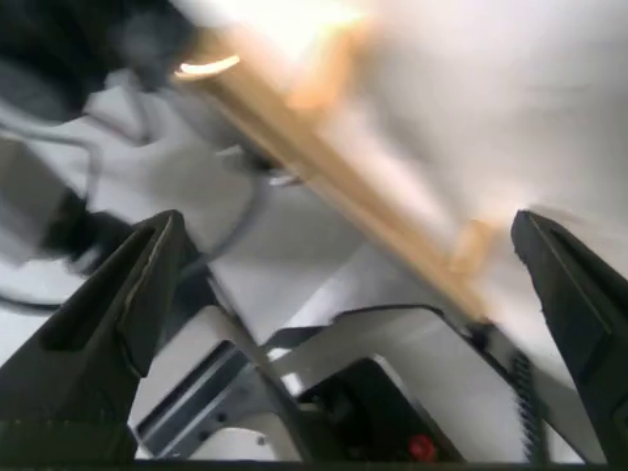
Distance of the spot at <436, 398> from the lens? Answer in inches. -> 19.7 inches
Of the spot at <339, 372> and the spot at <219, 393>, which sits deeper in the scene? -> the spot at <339, 372>
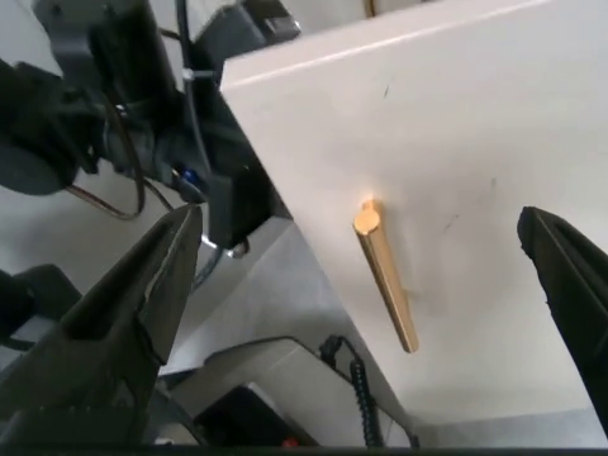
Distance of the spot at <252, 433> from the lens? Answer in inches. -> 23.7 inches
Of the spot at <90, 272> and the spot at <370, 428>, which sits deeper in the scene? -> the spot at <90, 272>
